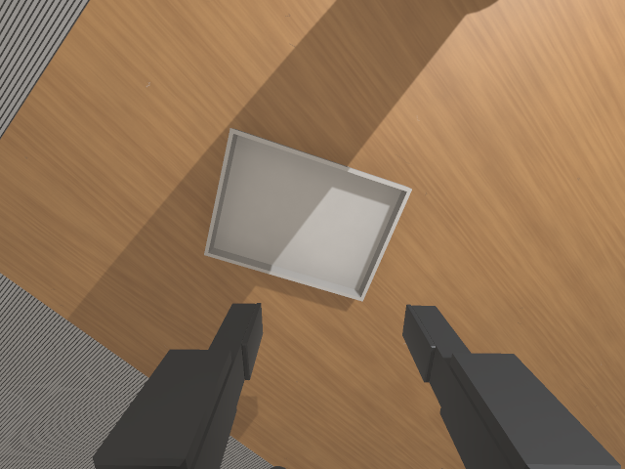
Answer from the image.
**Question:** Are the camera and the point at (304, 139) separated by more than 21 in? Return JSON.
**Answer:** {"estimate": false}

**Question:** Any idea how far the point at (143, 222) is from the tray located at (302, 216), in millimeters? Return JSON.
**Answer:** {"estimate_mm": 148}

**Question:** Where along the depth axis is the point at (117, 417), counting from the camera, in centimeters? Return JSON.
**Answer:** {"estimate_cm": 132.8}

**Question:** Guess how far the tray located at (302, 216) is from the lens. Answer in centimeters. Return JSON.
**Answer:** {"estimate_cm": 24.1}

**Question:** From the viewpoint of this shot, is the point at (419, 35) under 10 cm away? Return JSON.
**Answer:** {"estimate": false}

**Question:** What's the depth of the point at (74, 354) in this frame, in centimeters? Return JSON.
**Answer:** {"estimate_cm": 120.6}

